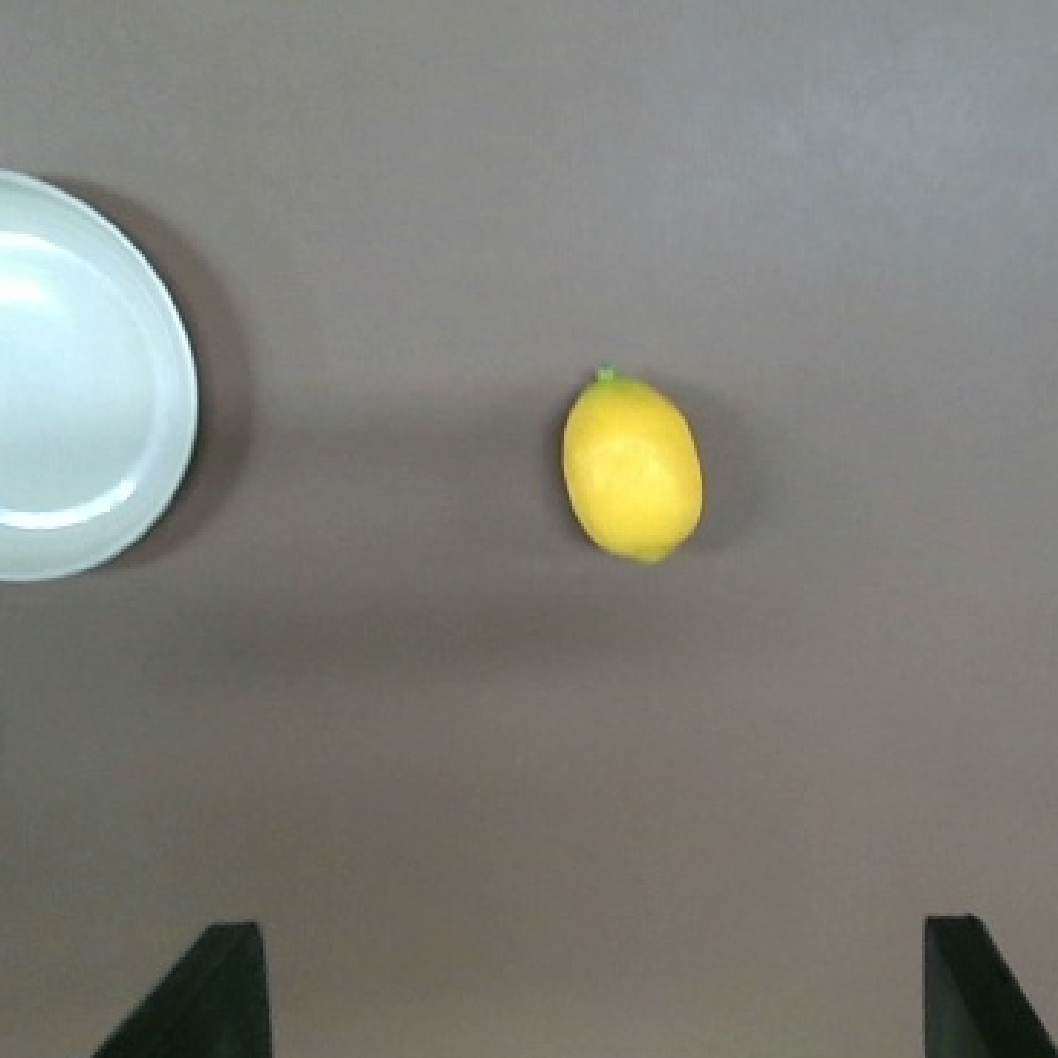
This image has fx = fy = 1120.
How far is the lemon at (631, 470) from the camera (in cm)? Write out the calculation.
Real size: about 8.2 cm
Endpoints: (631, 380), (631, 559)
Size in pixels = 559 - 380 = 179 px
Distance = focal length * real size / size in pixels = 1120 * 8.2 / 179 = 51.3 cm
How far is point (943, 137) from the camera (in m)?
0.52
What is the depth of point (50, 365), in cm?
55.0
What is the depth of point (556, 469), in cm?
56.3
